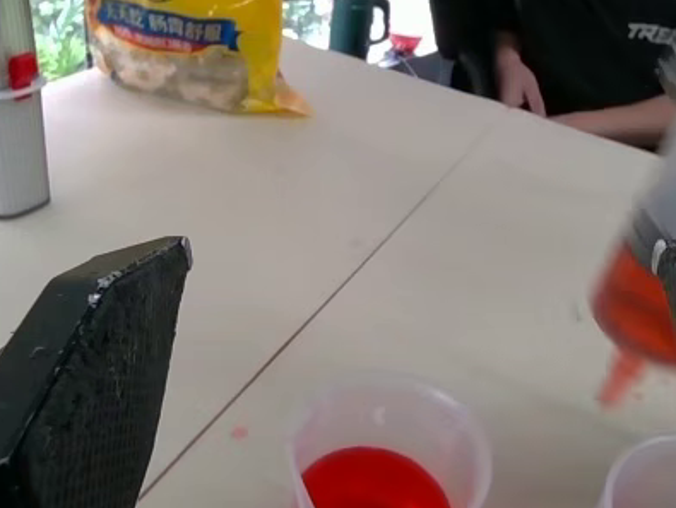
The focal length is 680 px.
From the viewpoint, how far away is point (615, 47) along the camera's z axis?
101.9 cm

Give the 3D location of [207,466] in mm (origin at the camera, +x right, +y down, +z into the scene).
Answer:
(-62, 101, 331)

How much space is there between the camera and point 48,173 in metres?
0.526

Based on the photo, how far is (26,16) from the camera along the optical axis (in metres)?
0.422

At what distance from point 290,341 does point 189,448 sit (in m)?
0.095

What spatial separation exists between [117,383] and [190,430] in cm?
28.4

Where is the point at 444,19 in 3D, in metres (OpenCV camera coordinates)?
(0.176, -0.391, 1.101)

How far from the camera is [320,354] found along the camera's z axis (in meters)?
0.403

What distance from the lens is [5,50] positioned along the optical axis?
1.370 feet

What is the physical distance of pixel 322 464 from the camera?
27.4 cm

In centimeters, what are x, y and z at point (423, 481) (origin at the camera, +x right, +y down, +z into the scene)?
(3.4, 9.1, 27.7)

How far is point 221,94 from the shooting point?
2.103ft

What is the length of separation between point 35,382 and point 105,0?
2.051 feet

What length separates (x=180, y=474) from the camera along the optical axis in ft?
1.066

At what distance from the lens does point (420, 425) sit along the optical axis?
0.923 feet

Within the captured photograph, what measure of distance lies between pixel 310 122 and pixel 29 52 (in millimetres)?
299
